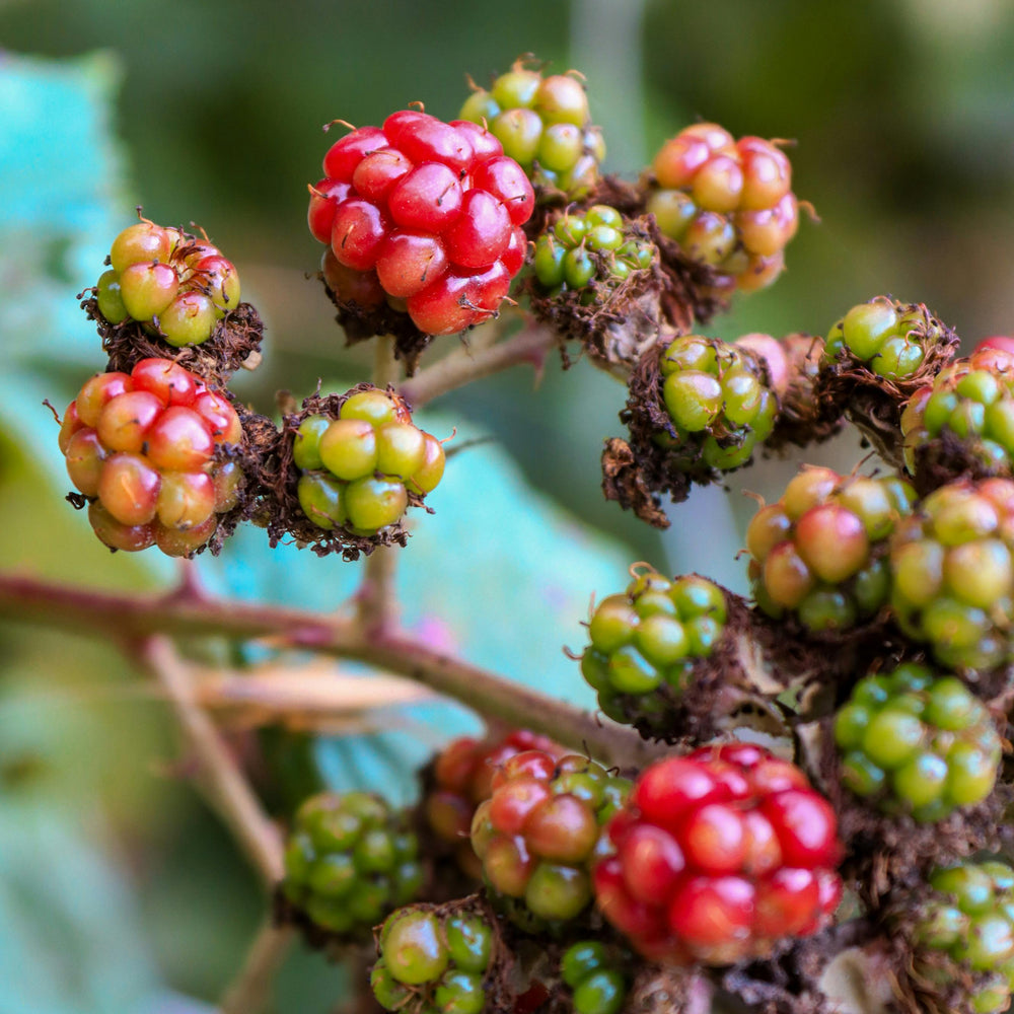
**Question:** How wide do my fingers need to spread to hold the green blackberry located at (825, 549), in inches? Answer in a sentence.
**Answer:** The true width of the green blackberry located at (825, 549) is 0.5 inches.

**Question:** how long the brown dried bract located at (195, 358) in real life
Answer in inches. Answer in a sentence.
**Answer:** From one end to the other, the brown dried bract located at (195, 358) is roughly 0.5 inches.

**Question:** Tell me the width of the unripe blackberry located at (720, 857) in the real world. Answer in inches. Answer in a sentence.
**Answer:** For the unripe blackberry located at (720, 857), the width is 0.6 inches.

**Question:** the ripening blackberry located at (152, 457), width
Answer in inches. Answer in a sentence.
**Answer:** The width across the ripening blackberry located at (152, 457) works out to 0.5 inches.

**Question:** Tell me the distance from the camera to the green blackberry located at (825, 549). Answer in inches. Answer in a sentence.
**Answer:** Looking through the camera, the green blackberry located at (825, 549) is about 4.7 inches away.

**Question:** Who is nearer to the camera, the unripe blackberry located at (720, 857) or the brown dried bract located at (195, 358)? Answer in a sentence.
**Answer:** Of the brown dried bract located at (195, 358) and the unripe blackberry located at (720, 857), the one nearer the lens is the unripe blackberry.

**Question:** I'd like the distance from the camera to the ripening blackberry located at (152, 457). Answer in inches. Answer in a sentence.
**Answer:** The ripening blackberry located at (152, 457) sits 4.8 inches from the camera.

